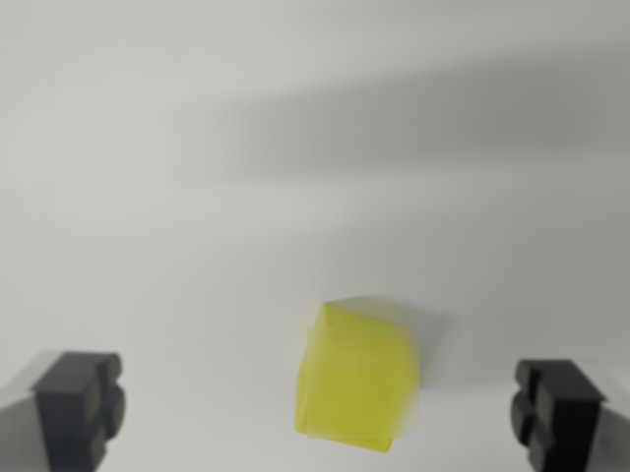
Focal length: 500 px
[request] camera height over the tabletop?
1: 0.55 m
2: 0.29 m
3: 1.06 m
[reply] 2: 0.29 m
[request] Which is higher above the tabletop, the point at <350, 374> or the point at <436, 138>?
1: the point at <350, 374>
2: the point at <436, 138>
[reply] 1: the point at <350, 374>
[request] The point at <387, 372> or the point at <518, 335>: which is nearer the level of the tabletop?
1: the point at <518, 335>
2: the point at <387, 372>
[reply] 1: the point at <518, 335>
